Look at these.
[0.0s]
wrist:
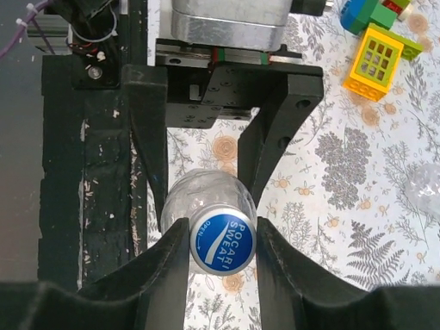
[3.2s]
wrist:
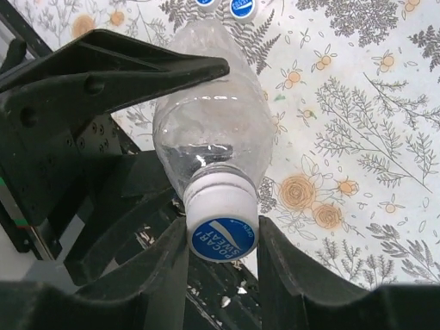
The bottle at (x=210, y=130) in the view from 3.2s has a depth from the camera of 6.6 inches.
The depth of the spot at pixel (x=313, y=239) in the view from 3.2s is 14.8 inches.
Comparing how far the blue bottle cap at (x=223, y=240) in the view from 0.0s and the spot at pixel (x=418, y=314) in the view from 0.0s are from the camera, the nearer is the spot at pixel (x=418, y=314) in the view from 0.0s.
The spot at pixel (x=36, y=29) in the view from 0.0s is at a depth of 20.5 inches.
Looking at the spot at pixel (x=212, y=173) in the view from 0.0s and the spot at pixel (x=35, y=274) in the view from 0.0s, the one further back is the spot at pixel (x=35, y=274) in the view from 0.0s.
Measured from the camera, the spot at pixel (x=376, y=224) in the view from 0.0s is 19.4 inches away.
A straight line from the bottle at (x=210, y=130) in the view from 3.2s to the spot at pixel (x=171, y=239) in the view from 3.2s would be 2.7 inches long.
